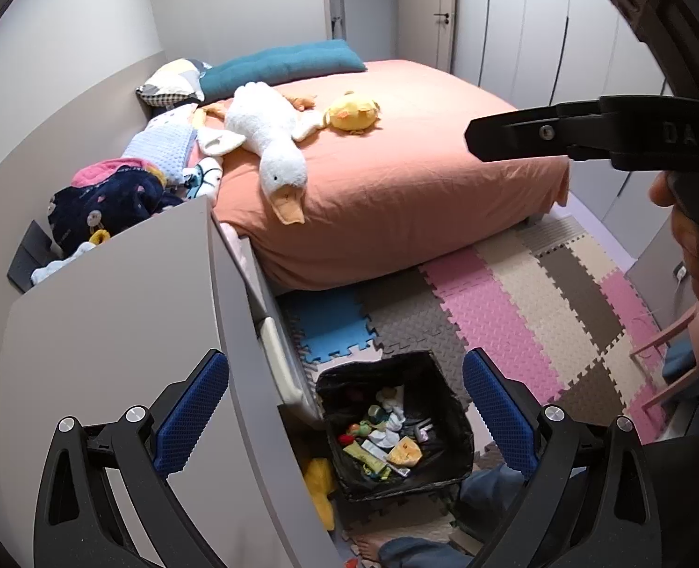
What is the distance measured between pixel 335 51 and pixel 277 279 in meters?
1.609

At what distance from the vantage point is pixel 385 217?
86.8cm

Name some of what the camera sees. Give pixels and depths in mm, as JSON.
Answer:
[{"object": "foam mat", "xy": [510, 318], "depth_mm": 1002}]

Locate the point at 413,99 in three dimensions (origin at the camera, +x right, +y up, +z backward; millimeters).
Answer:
(308, 879, -1154)

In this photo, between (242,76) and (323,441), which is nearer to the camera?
(323,441)

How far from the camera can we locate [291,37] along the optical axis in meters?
1.872

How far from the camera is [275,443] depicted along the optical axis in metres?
0.251

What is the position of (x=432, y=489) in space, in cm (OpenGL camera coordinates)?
(19.3, -47.6, -52.5)

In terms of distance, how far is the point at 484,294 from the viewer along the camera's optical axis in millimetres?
1069

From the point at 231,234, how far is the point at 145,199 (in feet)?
0.813

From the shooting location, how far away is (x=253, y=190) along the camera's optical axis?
76.3cm

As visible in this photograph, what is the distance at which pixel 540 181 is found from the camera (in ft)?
3.353

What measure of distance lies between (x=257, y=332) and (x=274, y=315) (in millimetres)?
214

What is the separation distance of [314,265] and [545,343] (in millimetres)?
920

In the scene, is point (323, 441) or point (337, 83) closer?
point (323, 441)

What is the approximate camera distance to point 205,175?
0.731 m

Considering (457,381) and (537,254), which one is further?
(537,254)

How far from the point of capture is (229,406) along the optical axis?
186 mm
